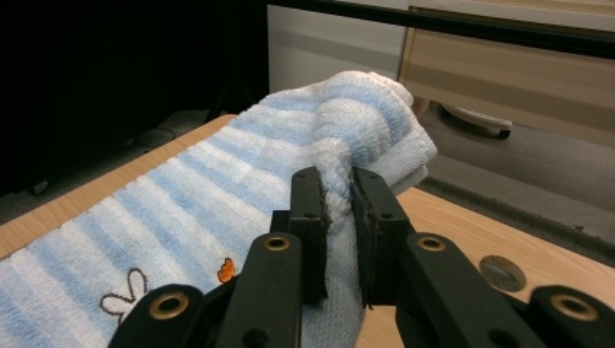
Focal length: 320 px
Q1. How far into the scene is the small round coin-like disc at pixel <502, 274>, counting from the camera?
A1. 36.1 cm

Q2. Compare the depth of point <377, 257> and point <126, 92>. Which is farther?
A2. point <126, 92>

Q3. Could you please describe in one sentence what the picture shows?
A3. The picture shows the black jaws of a gripper positioned at a folded section of a blue and white striped cloth that lies on a light wooden surface.

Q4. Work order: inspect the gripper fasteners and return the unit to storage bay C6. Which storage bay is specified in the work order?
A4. Bay C6

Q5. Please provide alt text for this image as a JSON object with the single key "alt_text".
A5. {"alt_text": "A black robotic gripper at a blue and white striped towel on a light wooden surface."}

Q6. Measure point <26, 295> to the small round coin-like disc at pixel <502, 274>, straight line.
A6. 41.6 cm

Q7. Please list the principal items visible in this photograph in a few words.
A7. Striped towel, black gripper, wooden surface, round grey disc

